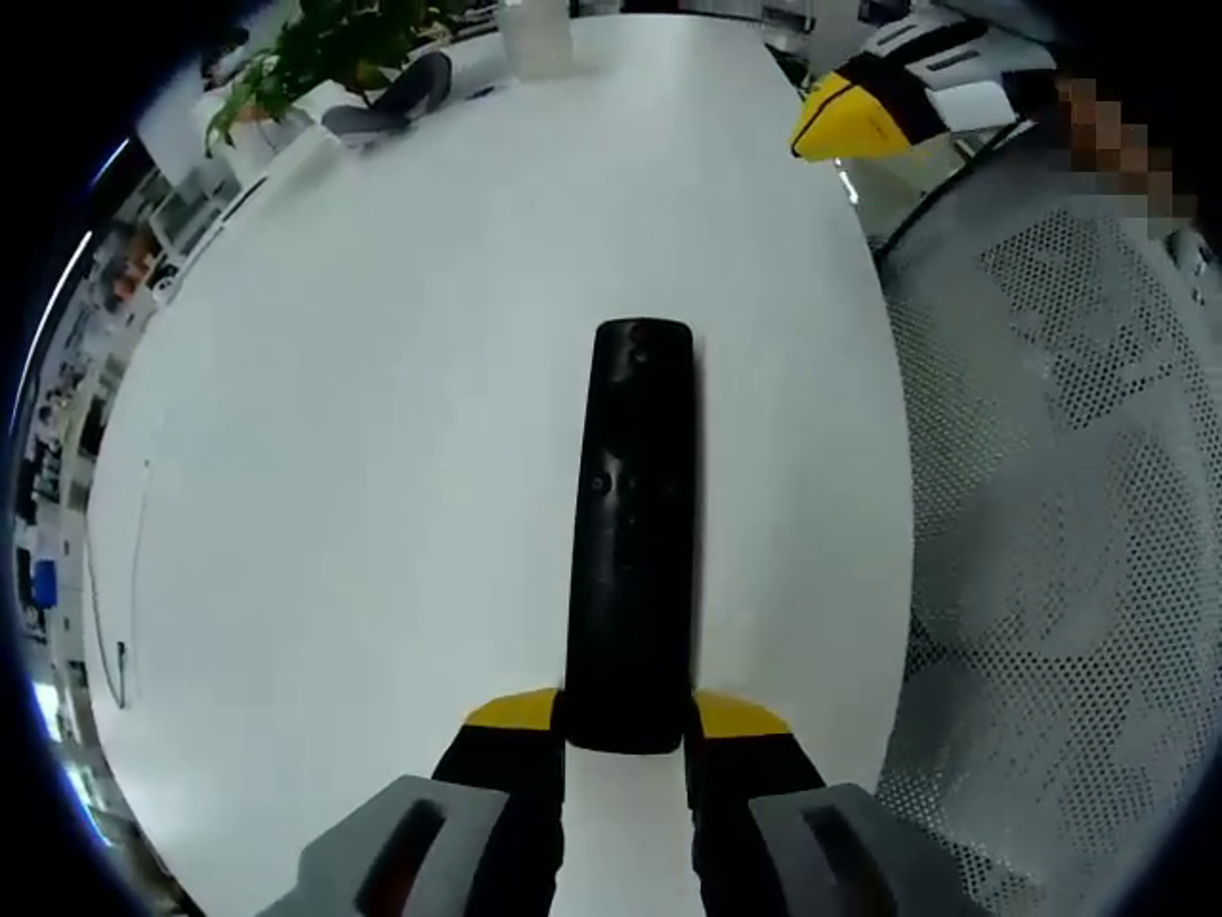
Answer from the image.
object width the black remote control seen at x=634, y=539 - 0.04 m
camera depth of the black remote control seen at x=634, y=539 - 0.12 m
